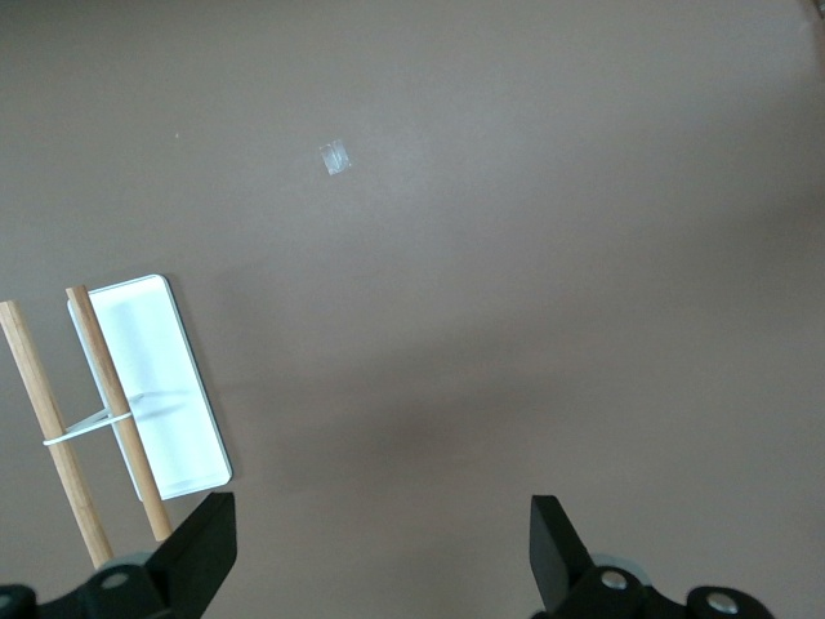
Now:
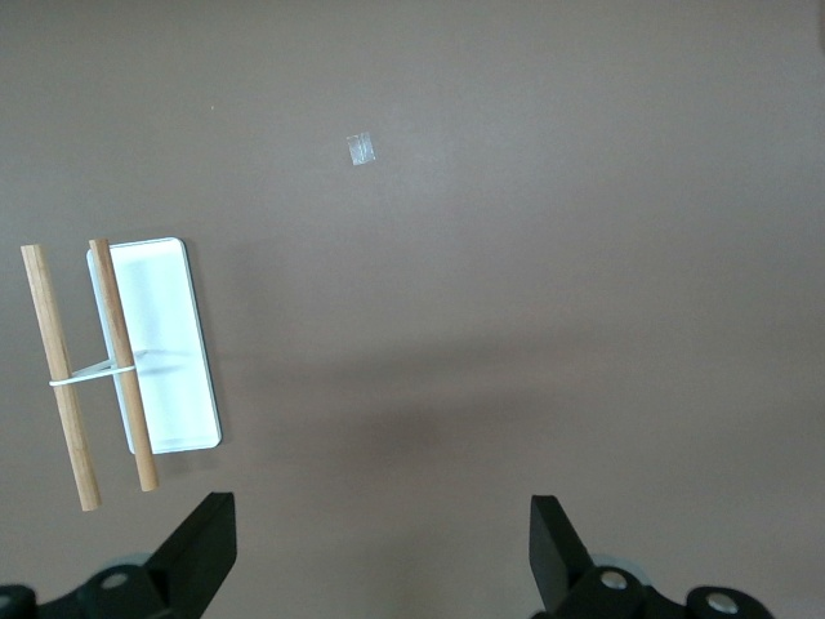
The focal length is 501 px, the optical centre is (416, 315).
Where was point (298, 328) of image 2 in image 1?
[295, 349]
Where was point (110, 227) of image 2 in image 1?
[87, 273]
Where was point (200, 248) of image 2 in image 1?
[183, 281]
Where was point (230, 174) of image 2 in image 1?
[204, 202]
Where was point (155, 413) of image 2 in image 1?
[160, 457]
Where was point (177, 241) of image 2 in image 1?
[159, 278]
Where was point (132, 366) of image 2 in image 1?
[128, 413]
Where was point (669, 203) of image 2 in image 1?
[657, 170]
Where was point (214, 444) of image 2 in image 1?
[225, 480]
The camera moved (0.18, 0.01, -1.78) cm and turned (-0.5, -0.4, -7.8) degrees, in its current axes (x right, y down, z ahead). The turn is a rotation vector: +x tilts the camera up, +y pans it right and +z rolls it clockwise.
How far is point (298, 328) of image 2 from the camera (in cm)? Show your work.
Same point in image 1: (295, 349)
Lens distortion: small
Without the rotation = (295, 349) rotated by (0.5, 0.4, 7.8) degrees = (296, 328)
Disparity in x = 296 − 298 = -2 px, too small to triangulate
Estimated depth ≈ 55.5 cm
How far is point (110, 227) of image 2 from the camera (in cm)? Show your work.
Same point in image 1: (87, 273)
Lens distortion: small
Without the rotation = (87, 273) rotated by (0.5, 0.4, 7.8) degrees = (101, 225)
Disparity in x = 101 − 110 = -9 px, too small to triangulate
Estimated depth ≈ 54.2 cm
